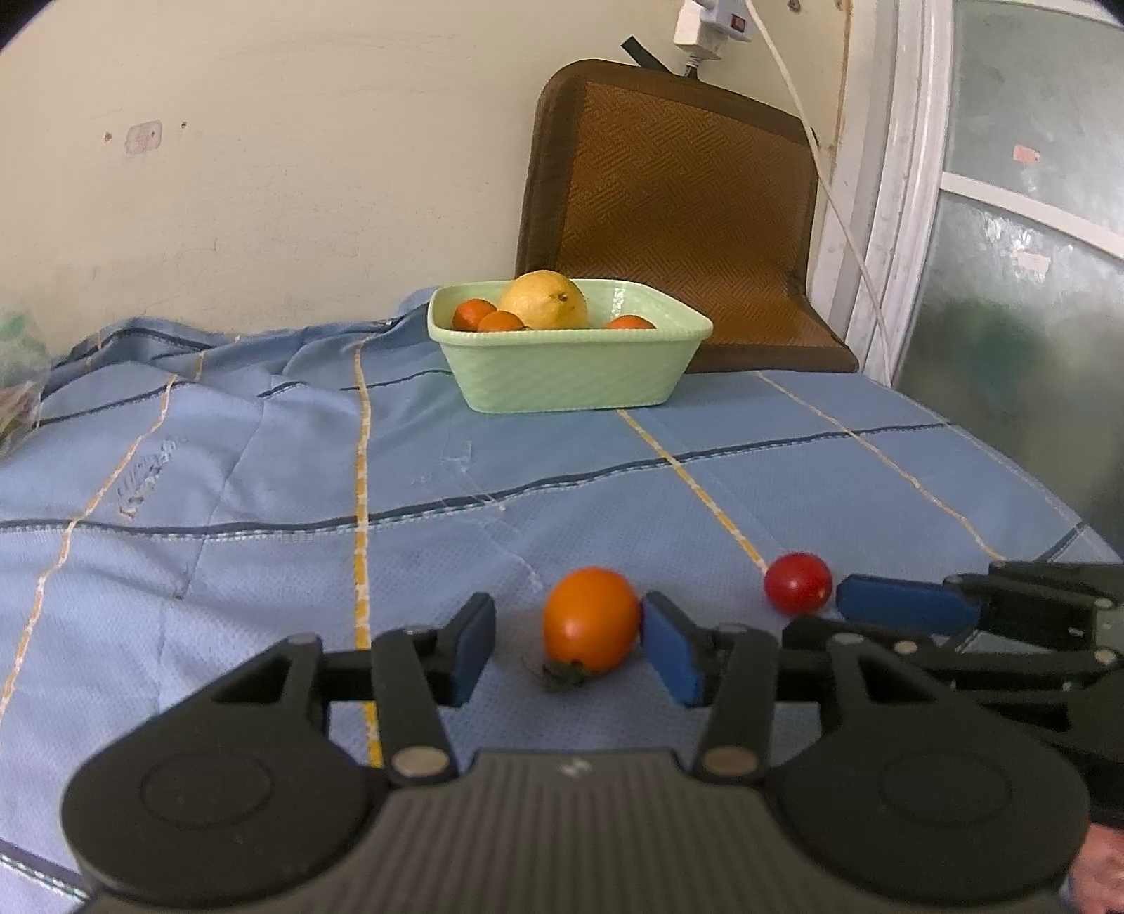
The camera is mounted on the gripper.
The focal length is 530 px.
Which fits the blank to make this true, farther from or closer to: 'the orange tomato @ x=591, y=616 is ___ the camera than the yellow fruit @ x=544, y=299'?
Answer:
Closer to
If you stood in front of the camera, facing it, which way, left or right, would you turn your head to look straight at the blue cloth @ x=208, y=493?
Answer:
Right
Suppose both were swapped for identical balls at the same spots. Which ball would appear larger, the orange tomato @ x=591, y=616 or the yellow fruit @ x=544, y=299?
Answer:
The orange tomato
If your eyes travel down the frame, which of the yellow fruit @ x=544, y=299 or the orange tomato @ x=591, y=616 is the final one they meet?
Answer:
The orange tomato
